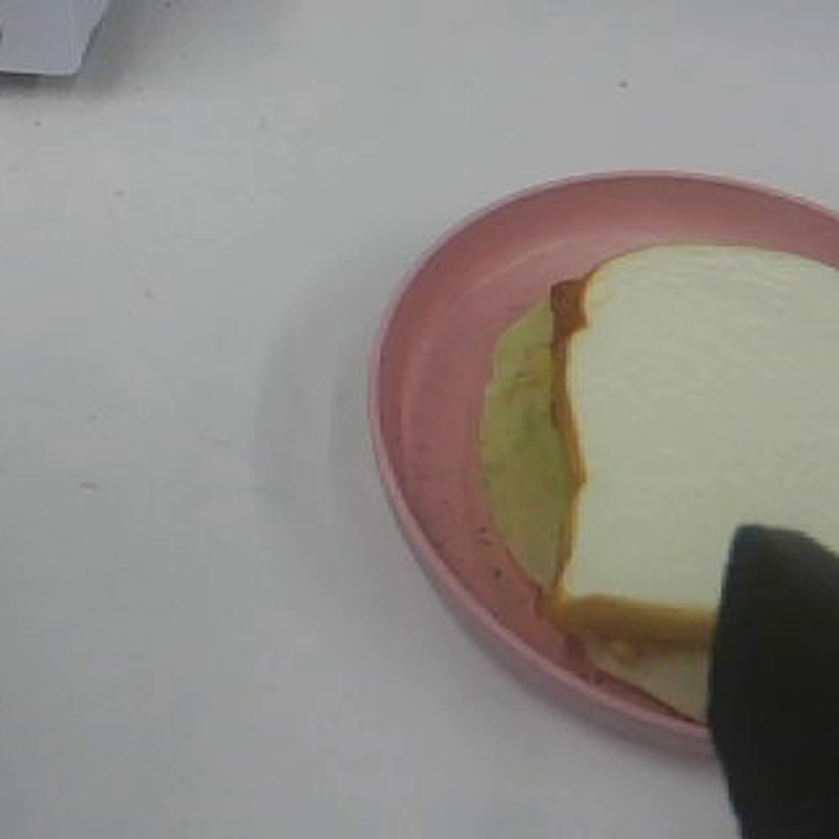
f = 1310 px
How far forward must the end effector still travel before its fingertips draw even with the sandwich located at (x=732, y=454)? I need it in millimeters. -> 224 mm
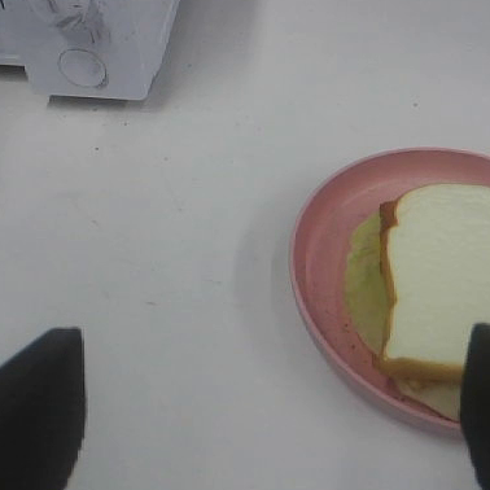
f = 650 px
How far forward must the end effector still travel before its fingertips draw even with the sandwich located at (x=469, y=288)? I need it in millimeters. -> 224 mm
